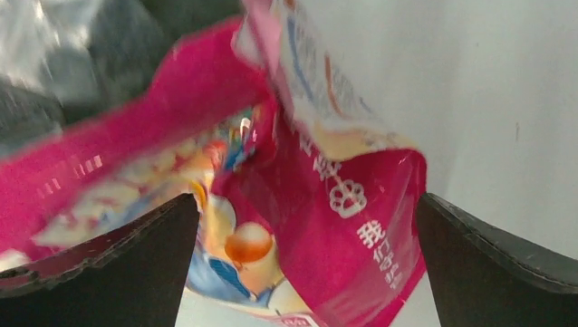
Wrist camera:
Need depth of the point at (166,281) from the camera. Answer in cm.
11.9 centimeters

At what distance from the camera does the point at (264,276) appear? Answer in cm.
23.6 centimeters

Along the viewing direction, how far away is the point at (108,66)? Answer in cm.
26.0 centimeters

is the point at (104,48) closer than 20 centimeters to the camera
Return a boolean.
false

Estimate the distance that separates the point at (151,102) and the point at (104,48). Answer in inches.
6.1 inches

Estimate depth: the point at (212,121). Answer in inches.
5.8 inches

